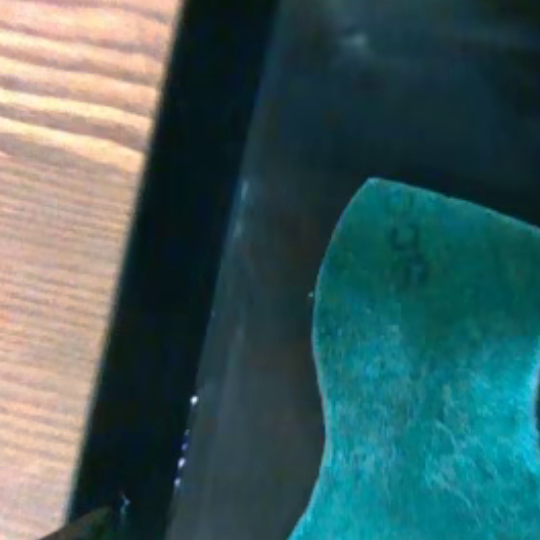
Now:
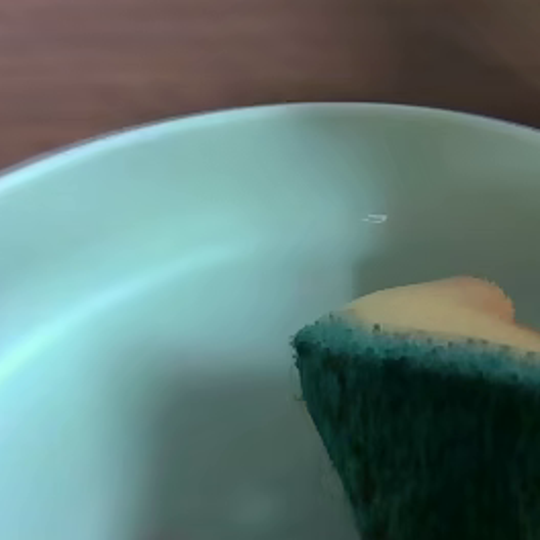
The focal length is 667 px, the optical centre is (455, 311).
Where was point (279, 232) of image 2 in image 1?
out of view
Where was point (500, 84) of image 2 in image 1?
out of view
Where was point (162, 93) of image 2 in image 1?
out of view
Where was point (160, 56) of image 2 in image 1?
out of view
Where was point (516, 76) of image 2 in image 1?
out of view
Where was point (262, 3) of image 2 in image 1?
out of view
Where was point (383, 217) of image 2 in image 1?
out of view
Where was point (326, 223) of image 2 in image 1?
out of view
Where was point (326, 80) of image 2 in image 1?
out of view
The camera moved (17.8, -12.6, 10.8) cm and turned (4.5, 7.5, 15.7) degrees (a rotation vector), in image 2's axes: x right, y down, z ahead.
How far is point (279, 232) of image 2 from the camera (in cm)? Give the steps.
Same point in image 1: out of view, so can't triangulate
Depth by eye ≈ 12.3 cm
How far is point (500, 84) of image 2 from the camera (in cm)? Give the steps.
Same point in image 1: out of view, so can't triangulate
Depth by eye ≈ 14.4 cm
